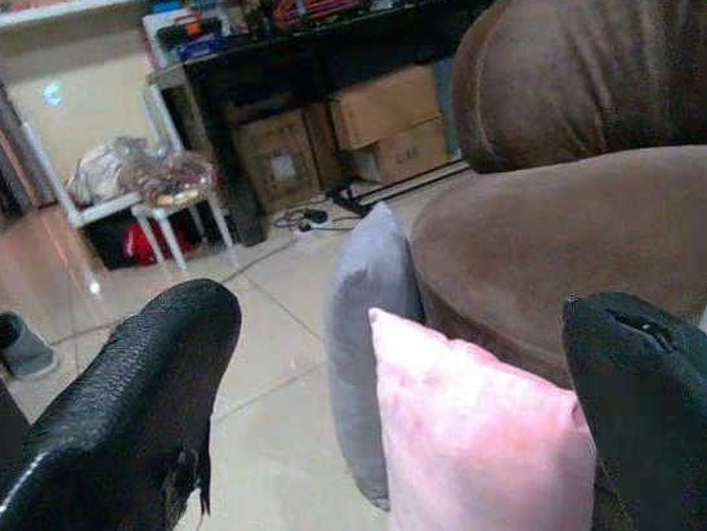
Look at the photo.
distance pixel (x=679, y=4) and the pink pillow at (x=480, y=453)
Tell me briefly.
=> distance from pixel (x=679, y=4) to the pink pillow at (x=480, y=453) is roughly 70.3 centimetres
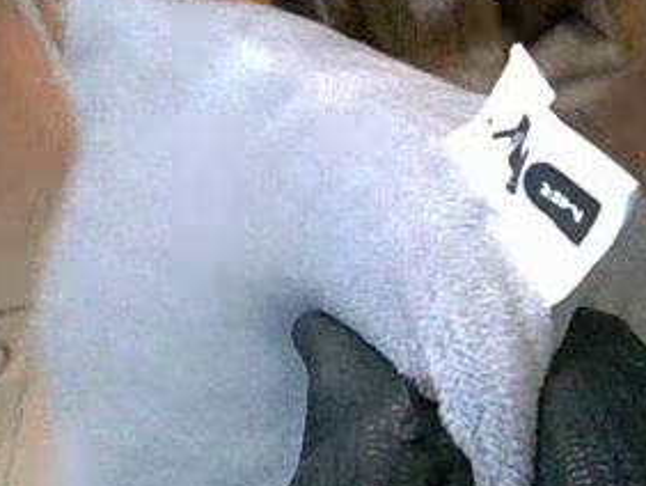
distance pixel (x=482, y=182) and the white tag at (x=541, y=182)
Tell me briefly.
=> distance from pixel (x=482, y=182) to the white tag at (x=541, y=182) is roughly 0.6 centimetres
